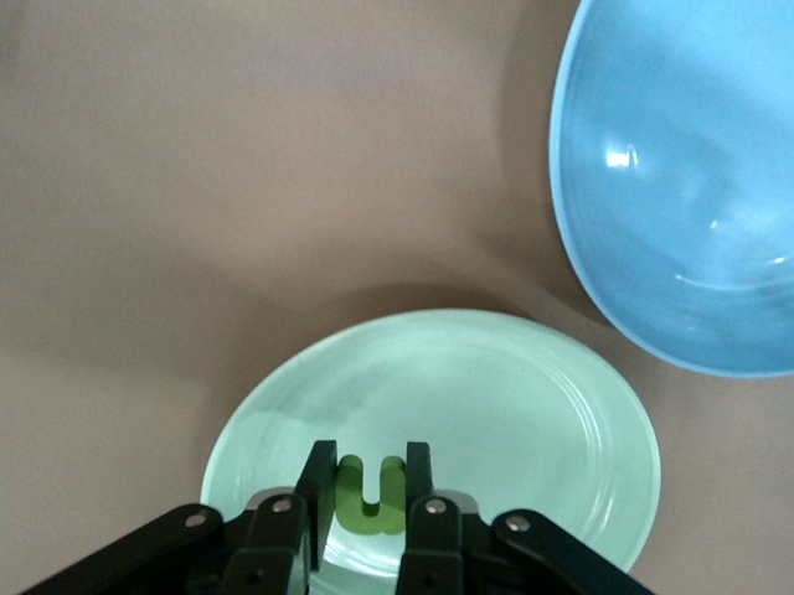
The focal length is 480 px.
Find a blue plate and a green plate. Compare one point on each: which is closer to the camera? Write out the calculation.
Blue plate: pixel (671, 148), depth ≈ 17.9 cm
Green plate: pixel (530, 422), depth ≈ 21.6 cm
Compare the depths: 17.9 < 21.6
Answer: blue plate
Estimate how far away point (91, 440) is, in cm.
20.9
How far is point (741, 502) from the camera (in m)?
0.252
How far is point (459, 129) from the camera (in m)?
0.176
